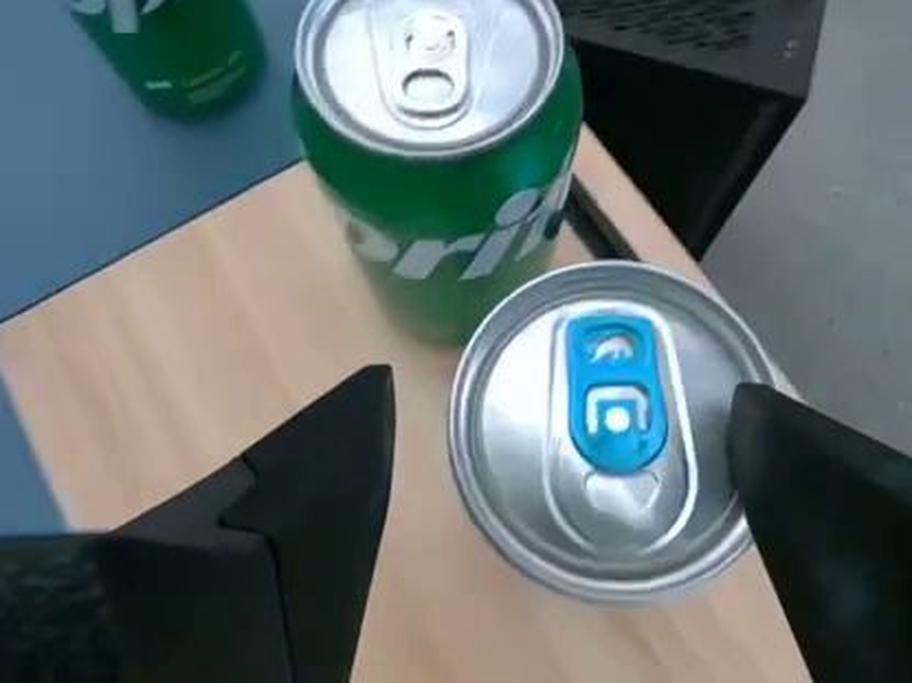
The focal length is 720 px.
If the image were mirrored left to right before planning, on which side, left or right, would the silver can seen at <612, 431> appear?
=> Left
If a vertical line swept across the image from left to right, which would it hit last: the silver can seen at <612, 431> or the green can seen at <442, 113>?
=> The silver can
Reading the picture upward from its lower edge, which comes last, the green can seen at <442, 113> or the silver can seen at <612, 431>?
=> The green can
If the image is read out row by row starting from the top, is the silver can seen at <612, 431> reached after the green can seen at <442, 113>?
=> Yes
